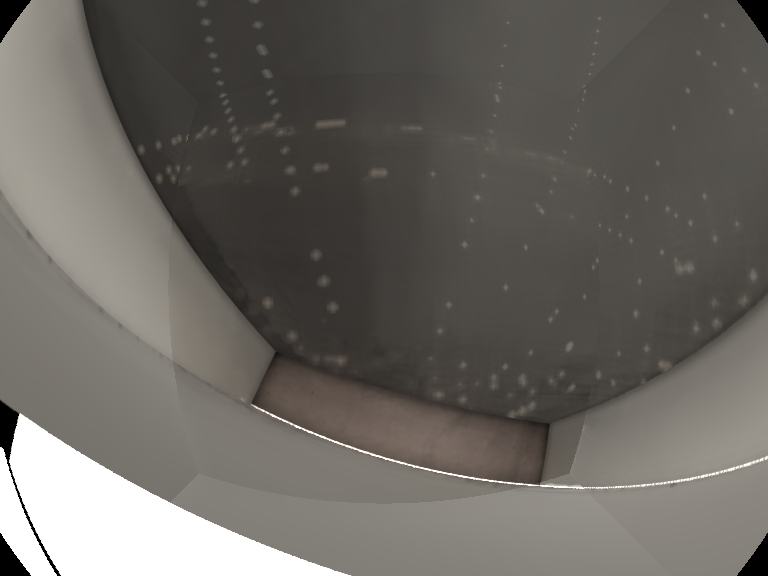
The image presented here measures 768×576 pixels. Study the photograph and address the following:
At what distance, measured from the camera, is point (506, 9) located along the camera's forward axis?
0.222 ft

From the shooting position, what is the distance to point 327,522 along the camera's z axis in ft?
0.063

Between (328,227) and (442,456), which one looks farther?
(442,456)

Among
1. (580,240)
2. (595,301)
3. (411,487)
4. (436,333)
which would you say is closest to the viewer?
(411,487)

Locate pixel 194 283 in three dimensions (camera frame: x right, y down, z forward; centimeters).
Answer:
(-30.7, -0.7, 37.2)

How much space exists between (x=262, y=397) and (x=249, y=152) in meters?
0.600

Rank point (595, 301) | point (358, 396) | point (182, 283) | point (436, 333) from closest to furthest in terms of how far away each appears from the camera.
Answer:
point (595, 301) < point (436, 333) < point (182, 283) < point (358, 396)

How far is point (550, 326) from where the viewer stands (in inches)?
9.47

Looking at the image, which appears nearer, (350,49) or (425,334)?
(350,49)

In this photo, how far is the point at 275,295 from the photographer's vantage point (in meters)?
0.379

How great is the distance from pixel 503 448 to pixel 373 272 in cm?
54.0

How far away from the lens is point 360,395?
23.95 inches

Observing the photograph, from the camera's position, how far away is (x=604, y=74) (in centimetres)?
7.2

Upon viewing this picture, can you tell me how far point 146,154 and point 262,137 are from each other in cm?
19.4

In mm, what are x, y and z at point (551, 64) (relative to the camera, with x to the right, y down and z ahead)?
(79, -106, 81)

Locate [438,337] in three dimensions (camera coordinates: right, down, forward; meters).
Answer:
(0.067, 0.060, 0.327)

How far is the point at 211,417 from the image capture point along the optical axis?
53 mm

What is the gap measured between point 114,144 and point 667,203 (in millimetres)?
507

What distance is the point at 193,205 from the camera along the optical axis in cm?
26.0

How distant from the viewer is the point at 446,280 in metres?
0.237

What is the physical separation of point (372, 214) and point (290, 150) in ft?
0.257

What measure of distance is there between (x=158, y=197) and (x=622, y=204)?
0.478m

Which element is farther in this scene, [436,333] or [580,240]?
[436,333]
